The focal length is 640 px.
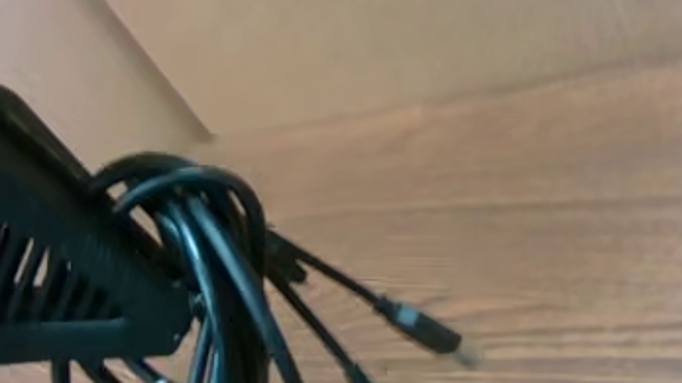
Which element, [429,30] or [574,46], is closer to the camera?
[574,46]

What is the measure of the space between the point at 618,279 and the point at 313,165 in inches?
16.82

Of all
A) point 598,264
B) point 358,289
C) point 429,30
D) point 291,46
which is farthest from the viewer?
point 291,46

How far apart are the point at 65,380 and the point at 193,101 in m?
0.853

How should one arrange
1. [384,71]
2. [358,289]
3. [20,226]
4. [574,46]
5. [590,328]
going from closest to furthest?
[20,226], [590,328], [358,289], [574,46], [384,71]

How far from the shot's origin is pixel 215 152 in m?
0.985

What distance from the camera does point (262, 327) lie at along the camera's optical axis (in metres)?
0.150

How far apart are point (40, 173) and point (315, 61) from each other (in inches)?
24.52

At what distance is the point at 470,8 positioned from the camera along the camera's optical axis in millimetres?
581

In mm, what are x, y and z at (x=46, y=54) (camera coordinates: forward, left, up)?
(938, 419, 196)

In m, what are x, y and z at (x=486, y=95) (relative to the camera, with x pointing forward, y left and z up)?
(0.631, -0.146, 0.096)

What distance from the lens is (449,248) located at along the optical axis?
1.600 feet

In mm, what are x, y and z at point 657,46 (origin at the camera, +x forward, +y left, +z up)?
(505, -259, 119)

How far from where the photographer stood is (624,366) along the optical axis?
32.9 centimetres

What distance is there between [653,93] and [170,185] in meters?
0.438

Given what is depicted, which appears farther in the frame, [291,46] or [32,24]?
[32,24]

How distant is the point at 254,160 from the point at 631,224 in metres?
0.563

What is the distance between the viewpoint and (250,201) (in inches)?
6.21

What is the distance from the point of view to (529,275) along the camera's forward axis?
41.7 cm

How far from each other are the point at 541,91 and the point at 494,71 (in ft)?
0.195

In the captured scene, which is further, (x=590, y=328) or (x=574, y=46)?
(x=574, y=46)

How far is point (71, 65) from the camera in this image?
95.9 cm

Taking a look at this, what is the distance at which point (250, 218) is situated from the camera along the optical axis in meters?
0.159
